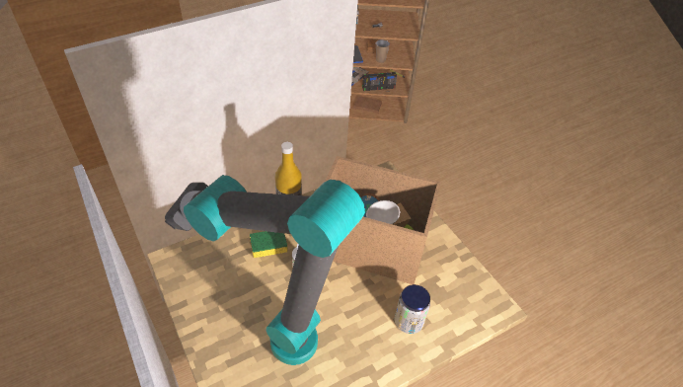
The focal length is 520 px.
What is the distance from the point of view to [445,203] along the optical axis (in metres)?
2.630

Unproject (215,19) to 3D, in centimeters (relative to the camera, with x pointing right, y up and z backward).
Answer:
(-35.0, 48.4, -143.5)

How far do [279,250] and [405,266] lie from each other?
361 mm

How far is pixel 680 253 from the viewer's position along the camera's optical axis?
2497 mm

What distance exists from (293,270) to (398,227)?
1.277ft

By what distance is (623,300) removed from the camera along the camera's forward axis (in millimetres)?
2309

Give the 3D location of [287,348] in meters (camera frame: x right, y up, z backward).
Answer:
(-0.129, -0.368, -1.247)

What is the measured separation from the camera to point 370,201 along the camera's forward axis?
1.501m

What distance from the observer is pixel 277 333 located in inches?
48.24

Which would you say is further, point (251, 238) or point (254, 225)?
point (251, 238)

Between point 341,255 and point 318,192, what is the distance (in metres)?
0.627

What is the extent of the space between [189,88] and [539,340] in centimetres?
166.0

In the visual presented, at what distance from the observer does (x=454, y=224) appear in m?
2.543

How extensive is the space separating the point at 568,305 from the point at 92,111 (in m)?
1.986

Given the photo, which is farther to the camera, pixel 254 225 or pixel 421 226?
pixel 421 226

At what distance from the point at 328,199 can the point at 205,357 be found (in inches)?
26.58

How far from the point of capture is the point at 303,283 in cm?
102.3

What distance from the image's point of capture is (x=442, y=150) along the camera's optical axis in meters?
2.889

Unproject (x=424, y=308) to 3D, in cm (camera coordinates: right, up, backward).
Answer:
(20.2, -28.0, -129.4)

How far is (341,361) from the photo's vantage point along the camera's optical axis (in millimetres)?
1317
